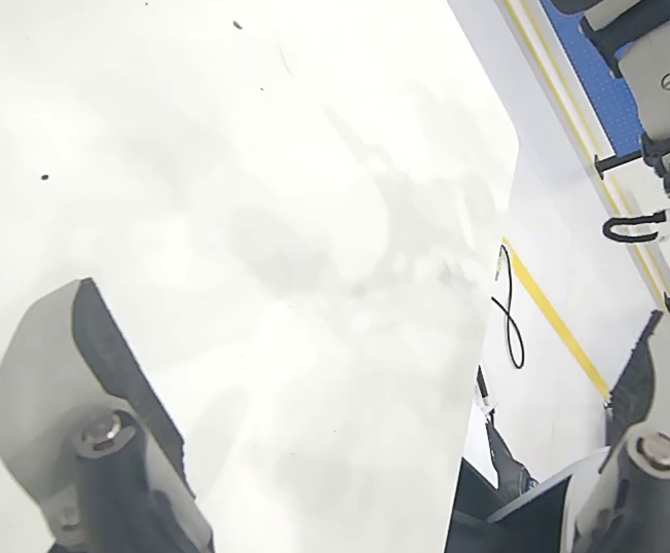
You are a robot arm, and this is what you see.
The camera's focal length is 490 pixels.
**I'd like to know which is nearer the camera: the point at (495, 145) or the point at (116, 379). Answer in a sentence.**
The closer one is the point at (116, 379).

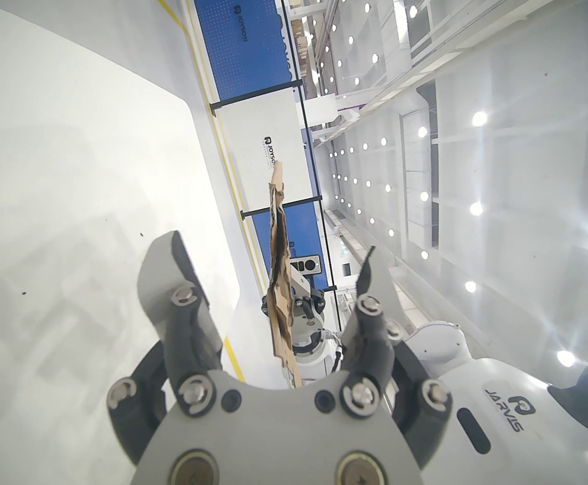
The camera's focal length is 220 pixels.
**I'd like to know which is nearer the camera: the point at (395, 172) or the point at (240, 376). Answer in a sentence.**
The closer one is the point at (240, 376).

